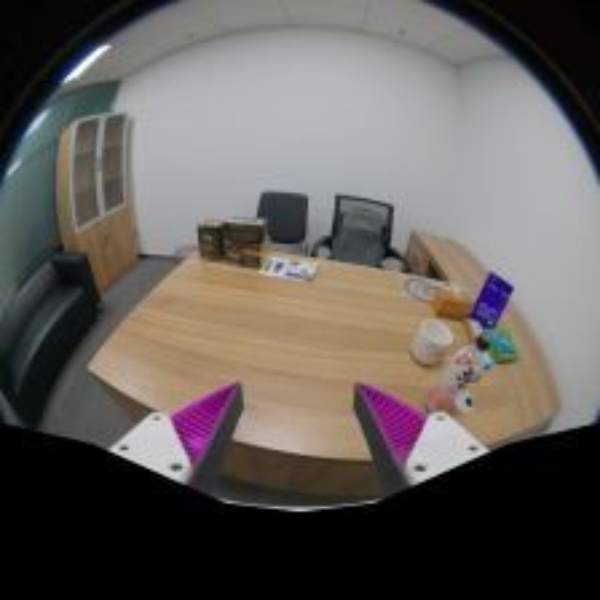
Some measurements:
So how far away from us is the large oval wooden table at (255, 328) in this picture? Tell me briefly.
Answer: 59.4 cm, roughly.
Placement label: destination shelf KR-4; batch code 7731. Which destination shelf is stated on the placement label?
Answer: The destination shelf stated on the label is KR-4.
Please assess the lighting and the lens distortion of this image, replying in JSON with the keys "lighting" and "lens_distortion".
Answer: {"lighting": "evenly lit indoor scene", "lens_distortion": "strong fisheye curvature"}
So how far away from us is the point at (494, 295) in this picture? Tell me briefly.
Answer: Looks like 61.2 cm.
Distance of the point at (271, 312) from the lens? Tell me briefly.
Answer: Looks like 65.5 cm.
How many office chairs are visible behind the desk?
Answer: Two chairs
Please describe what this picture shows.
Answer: The picture shows a wide-angle view of an office with a wooden desk holding boxes, a cup, a bottle and other small items, with chairs, a black sofa and a cabinet around it, and two gripper fingers in the foreground.
